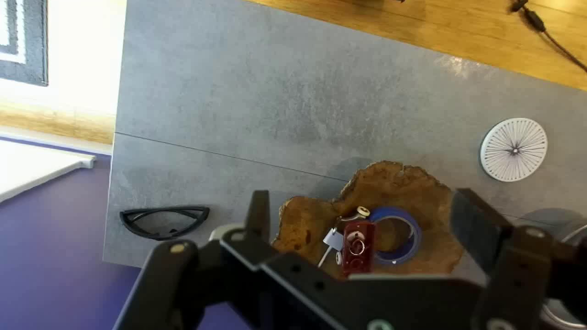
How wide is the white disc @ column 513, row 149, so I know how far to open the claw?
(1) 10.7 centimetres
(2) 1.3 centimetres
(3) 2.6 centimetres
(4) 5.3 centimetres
1
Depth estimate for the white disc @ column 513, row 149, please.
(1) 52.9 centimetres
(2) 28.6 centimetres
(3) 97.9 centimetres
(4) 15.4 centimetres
1
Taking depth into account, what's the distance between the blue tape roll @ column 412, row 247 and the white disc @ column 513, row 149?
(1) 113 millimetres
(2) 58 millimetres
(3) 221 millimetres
3
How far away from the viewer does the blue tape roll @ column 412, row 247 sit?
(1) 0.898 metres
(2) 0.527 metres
2
